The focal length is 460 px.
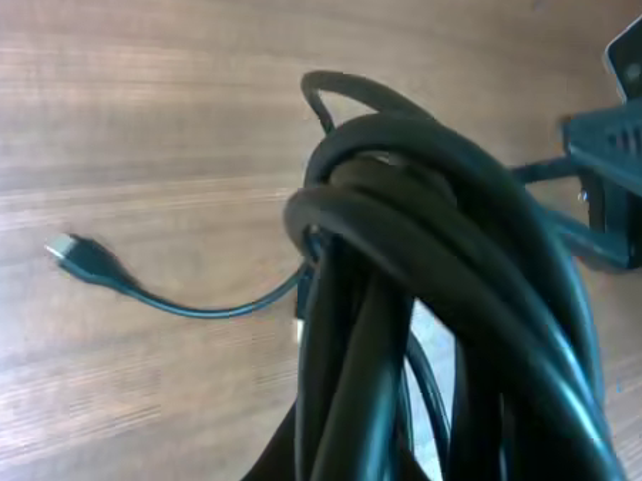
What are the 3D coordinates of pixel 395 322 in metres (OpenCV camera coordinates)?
(0.011, 0.013, 0.070)

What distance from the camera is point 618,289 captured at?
1.718 ft

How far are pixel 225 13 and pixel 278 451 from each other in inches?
14.07

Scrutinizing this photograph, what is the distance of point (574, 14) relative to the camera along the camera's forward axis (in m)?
0.561

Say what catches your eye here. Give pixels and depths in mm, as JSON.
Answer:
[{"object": "small plug", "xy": [69, 251], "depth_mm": 285}]

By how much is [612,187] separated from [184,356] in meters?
0.272

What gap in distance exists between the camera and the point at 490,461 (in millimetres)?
72

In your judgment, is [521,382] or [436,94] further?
[436,94]

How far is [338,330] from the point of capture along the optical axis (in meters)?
0.076

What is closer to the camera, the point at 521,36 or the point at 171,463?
the point at 171,463

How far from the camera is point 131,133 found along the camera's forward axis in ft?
1.020

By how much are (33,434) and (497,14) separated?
0.552m

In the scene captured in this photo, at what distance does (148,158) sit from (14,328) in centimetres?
12.8

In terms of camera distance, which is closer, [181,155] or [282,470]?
[282,470]

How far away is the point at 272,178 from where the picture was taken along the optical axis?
35.1 cm

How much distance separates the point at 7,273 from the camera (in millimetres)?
270

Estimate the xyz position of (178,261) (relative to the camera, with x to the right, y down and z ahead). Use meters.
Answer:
(-0.095, 0.014, 0.313)

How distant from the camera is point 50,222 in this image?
0.283 m
